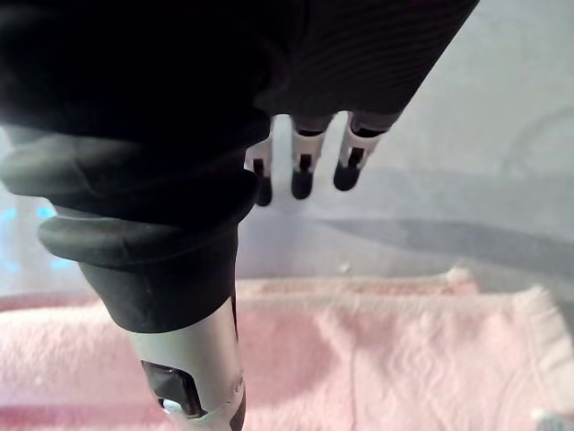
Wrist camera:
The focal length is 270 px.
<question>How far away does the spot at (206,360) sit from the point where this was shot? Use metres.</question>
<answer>It's 0.07 m away.</answer>
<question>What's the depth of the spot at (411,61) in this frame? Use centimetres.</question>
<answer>Roughly 7 cm.</answer>
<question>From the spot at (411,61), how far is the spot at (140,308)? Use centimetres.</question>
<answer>9 cm or so.</answer>
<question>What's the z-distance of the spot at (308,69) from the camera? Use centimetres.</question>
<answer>That's 7 cm.</answer>
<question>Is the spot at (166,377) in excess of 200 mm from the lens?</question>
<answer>no</answer>
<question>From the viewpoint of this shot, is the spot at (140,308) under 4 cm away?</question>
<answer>no</answer>
